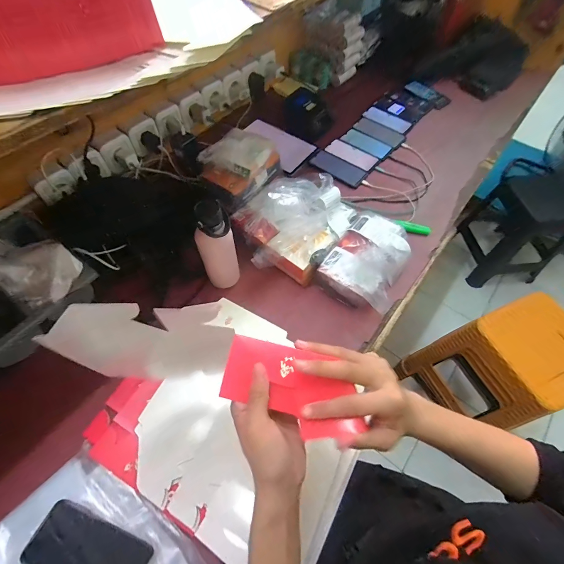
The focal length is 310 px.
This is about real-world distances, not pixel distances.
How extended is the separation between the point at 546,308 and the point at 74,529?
118.1 cm

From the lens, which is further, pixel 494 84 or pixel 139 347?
pixel 494 84

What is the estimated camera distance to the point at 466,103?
111.6 centimetres

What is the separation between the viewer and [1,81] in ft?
1.095

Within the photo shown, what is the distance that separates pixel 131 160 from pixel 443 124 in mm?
1032

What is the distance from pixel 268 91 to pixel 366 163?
41.2cm

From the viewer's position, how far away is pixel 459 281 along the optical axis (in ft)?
5.384

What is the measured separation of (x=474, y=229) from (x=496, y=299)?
0.388 m

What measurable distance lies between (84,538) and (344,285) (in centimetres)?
59.4

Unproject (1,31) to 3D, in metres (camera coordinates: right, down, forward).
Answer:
(-0.281, -0.250, 0.309)

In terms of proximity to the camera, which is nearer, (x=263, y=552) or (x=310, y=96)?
(x=263, y=552)

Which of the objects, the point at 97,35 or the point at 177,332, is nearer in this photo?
the point at 97,35

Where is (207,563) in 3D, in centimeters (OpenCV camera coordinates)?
(-11.2, 42.2, 46.2)

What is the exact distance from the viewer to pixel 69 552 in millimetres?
448

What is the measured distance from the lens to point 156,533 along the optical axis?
0.480 meters

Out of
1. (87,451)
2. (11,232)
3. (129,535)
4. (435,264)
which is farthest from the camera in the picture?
(435,264)

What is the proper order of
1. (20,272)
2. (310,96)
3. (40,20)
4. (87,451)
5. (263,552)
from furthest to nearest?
(310,96) → (20,272) → (87,451) → (40,20) → (263,552)

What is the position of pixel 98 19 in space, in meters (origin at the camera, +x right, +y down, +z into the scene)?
(-0.192, -0.274, 0.322)

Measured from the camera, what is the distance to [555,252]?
1.545 meters

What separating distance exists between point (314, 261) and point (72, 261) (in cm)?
47.9

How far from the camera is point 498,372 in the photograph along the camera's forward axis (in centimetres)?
85.6

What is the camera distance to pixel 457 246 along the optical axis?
5.369 ft

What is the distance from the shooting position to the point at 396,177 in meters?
0.900
